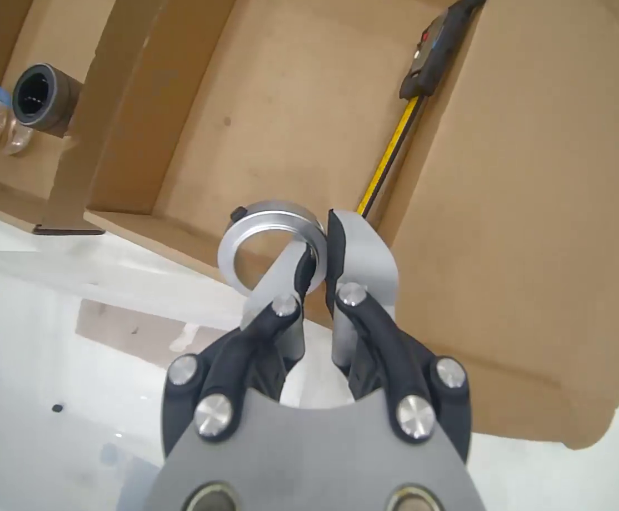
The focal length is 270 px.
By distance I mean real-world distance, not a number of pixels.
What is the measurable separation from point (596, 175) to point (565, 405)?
177mm

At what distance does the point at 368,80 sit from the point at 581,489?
0.425 m

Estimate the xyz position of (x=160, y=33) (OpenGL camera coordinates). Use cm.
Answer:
(-11.1, 16.4, -18.0)

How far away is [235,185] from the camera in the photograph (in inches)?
9.41

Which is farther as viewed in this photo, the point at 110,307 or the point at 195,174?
the point at 110,307

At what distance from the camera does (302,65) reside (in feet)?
0.735

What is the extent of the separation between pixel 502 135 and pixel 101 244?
0.352m

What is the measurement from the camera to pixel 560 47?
15.6 cm

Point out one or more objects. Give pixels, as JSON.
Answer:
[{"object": "silver ring", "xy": [268, 249]}]

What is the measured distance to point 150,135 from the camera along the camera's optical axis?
21.4 cm

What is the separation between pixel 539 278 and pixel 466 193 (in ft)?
0.292

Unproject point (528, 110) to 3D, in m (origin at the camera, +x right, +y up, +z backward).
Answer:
(0.147, 0.096, -0.160)

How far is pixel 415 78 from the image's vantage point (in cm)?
17.2

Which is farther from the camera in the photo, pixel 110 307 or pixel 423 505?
pixel 110 307

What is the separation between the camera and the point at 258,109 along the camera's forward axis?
0.232 m

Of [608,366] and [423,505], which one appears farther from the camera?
[608,366]

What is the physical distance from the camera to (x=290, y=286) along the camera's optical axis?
9.7 centimetres

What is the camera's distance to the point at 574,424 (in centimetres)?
17.7
